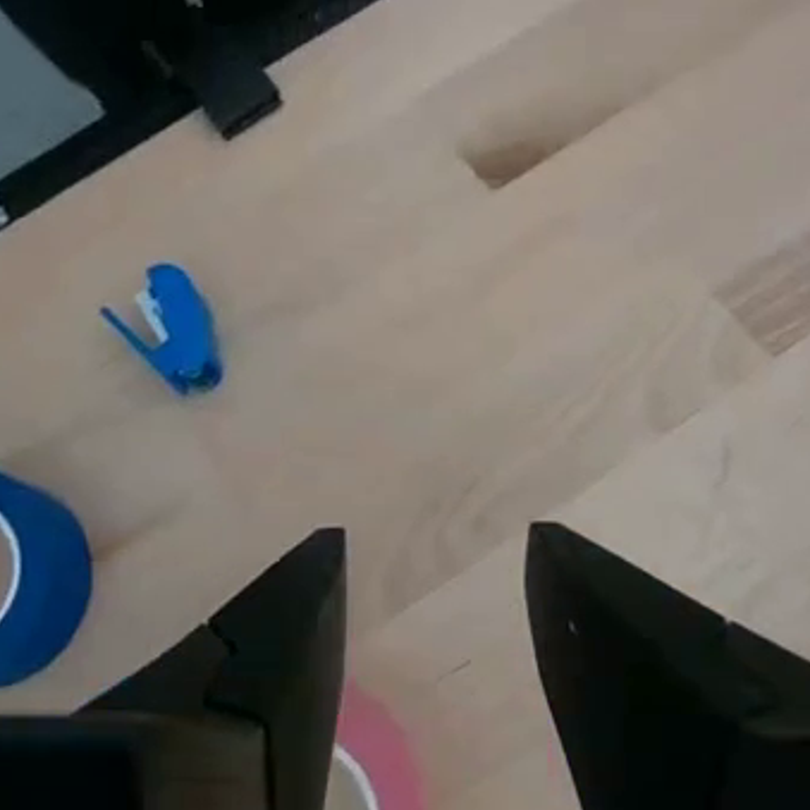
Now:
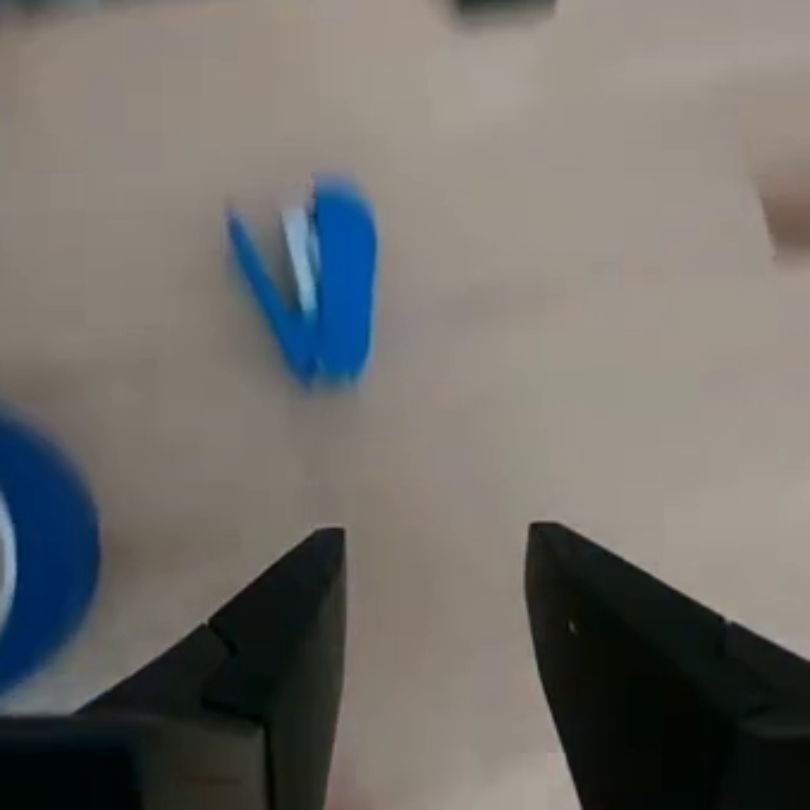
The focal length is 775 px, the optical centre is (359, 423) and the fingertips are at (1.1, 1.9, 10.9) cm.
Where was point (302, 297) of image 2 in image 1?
[157, 338]
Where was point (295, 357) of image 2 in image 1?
[171, 379]
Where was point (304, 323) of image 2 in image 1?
[163, 353]
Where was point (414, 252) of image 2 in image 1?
[237, 287]
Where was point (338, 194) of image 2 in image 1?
[161, 269]
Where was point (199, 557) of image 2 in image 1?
[152, 535]
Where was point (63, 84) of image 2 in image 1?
out of view
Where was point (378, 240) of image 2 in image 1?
[197, 287]
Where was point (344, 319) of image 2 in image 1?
[187, 341]
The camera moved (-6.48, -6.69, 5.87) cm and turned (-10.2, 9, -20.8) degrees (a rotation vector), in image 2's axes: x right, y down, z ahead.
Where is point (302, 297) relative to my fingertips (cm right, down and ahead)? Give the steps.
In image 1: (157, 338)
Lens distortion: small
With the camera's turn undone = (157, 338) rotated by (10.2, -9, 20.8) degrees = (85, 91)
Disparity in x = 85 - 302 = -217 px
Pixels from centre = 85 - 359 = -274 px
Depth = (focal length * move right - pixels from centre * move ahead) / disparity = (775 * (-6.48) - (-274) * 5.87) / (-217) = (-5022 - (-1608.38)) / (-217) = -3413.62 / (-217) = 15.7 cm
Right of the camera = (x - centre x) * depth / focal length = (302 - 359) * 15.7 / 775 = -1.2 cm
Down from the camera = (y - centre y) * depth / focal length = (297 - 423) * 15.7 / 775 = -2.6 cm
Offset = (right, down, depth) - fingertips = (-1.2, -2.6, 15.7) - (1.1, 1.9, 10.9) = (-2.3, -4.5, 4.8) cm
Between the fingers? no
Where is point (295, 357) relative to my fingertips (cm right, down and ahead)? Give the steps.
In image 1: (171, 379)
Lens distortion: small
With the camera's turn undone = (171, 379) rotated by (10.2, -9, 20.8) degrees = (86, 141)
Disparity in y = 141 - 357 = -216 px
Pixels from centre = 141 - 423 = -282 px
Depth = (focal length * move down - pixels from centre * move ahead) / disparity = (775 * (-6.69) - (-282) * 5.87) / (-216) = (-5184.75 - (-1655.34)) / (-216) = -3529.41 / (-216) = 16.3 cm
Right of the camera = (x - centre x) * depth / focal length = (295 - 359) * 16.3 / 775 = -1.3 cm
Down from the camera = (y - centre y) * depth / focal length = (357 - 423) * 16.3 / 775 = -1.4 cm
Offset = (right, down, depth) - fingertips = (-1.3, -1.4, 16.3) - (1.1, 1.9, 10.9) = (-2.4, -3.3, 5.4) cm
Between the fingers? no
